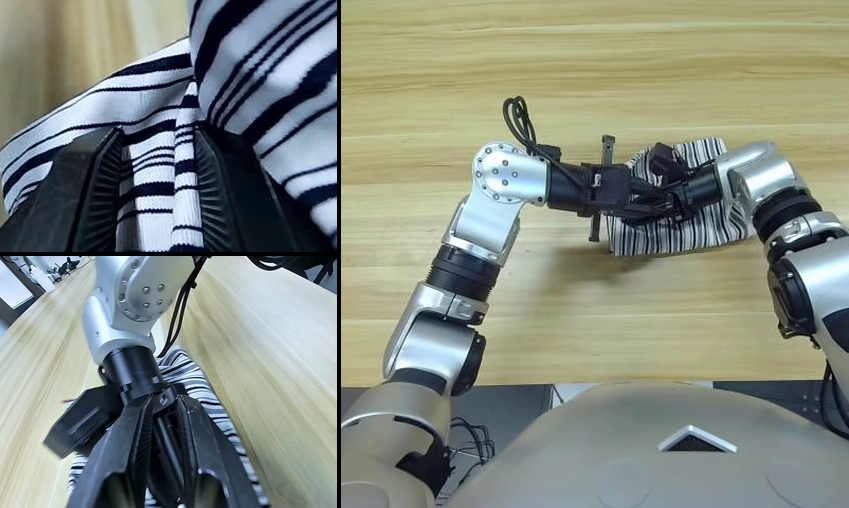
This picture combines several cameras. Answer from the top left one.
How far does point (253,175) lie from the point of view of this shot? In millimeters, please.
70 millimeters
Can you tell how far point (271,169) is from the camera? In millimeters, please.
71 millimeters
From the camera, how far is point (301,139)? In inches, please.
2.6 inches
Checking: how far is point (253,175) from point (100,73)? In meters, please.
0.073 meters
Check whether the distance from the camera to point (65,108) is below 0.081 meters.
no
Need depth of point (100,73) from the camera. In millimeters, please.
122 millimeters
